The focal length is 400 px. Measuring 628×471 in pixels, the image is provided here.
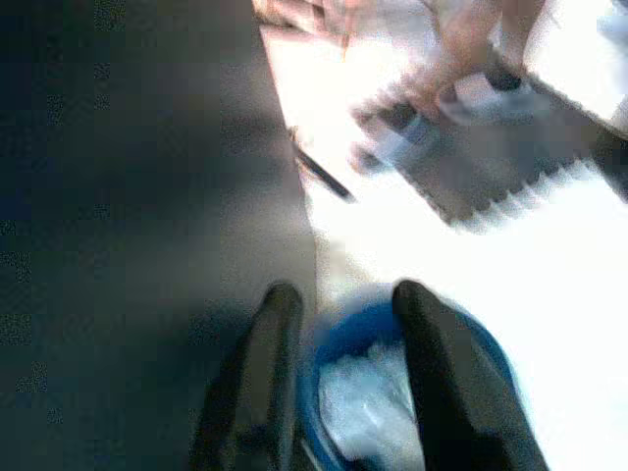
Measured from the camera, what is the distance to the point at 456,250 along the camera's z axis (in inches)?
35.85

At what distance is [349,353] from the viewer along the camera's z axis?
650 mm

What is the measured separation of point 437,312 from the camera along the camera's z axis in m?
0.086

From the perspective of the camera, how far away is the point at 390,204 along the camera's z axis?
1.012 meters

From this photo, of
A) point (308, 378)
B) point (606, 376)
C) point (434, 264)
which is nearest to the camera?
point (308, 378)

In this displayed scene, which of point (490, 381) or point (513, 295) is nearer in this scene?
point (490, 381)

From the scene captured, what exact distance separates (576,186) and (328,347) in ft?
2.643

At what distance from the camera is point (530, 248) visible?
0.896m

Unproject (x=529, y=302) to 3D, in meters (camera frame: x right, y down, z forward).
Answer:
(0.438, 0.138, 0.821)

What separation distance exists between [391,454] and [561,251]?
1.989ft

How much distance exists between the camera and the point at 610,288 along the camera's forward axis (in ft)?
2.700

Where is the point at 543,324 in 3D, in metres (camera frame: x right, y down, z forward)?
(0.451, 0.176, 0.793)

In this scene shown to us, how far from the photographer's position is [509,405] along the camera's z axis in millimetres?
66

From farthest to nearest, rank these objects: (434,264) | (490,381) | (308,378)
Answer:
1. (434,264)
2. (308,378)
3. (490,381)

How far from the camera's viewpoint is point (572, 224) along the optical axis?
3.029ft

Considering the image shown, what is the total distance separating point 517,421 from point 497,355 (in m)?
0.493

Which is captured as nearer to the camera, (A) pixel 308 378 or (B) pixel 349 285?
(A) pixel 308 378

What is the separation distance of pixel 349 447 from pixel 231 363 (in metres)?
0.566

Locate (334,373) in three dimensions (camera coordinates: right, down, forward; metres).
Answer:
(0.028, 0.215, 0.625)

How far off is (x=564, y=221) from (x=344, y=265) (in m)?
0.524

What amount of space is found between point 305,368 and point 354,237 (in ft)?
1.538

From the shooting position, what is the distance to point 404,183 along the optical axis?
104.6 cm

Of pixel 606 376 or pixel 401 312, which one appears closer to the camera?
pixel 401 312
